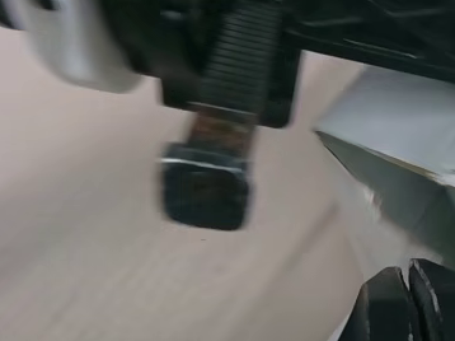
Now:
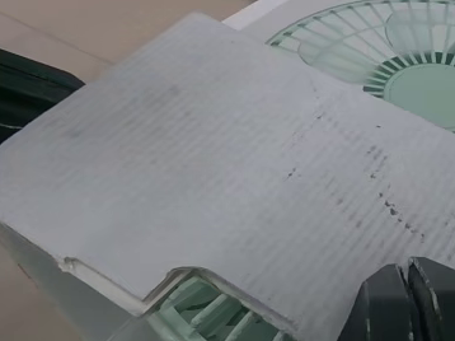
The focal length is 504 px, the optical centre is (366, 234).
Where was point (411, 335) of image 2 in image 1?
on the gripper
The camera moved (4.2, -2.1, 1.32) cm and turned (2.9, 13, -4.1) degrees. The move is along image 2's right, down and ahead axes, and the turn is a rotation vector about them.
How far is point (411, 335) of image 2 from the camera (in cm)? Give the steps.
Match in image 1: it moves with the camera, so can't triangulate
Depth by eye ≈ 7.3 cm
